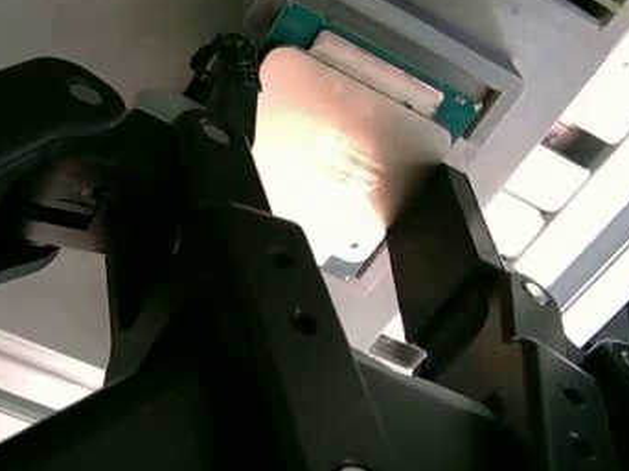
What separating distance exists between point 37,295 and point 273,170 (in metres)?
0.085

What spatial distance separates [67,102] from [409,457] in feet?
0.221

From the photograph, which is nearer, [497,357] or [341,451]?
[341,451]

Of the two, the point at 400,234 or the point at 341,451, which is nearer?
the point at 341,451

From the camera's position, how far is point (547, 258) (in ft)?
0.654

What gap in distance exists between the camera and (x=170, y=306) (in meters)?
0.099

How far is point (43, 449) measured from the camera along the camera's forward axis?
65 millimetres

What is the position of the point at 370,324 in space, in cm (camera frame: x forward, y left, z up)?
(20.6, -1.5, -2.5)

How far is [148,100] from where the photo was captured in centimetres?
12.2

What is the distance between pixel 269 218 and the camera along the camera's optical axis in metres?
0.097

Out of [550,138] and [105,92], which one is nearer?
[105,92]

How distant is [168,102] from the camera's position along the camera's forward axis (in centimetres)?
12.5

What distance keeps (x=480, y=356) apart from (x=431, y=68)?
0.205 feet

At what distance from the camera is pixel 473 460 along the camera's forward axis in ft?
0.287

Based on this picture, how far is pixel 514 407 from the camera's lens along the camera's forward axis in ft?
0.316

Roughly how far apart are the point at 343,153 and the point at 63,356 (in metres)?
0.120

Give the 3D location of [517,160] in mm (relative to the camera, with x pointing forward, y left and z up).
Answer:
(173, -48, 18)

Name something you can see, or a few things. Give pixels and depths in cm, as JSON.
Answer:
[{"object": "shiny cpu", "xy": [333, 168], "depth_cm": 15.4}]
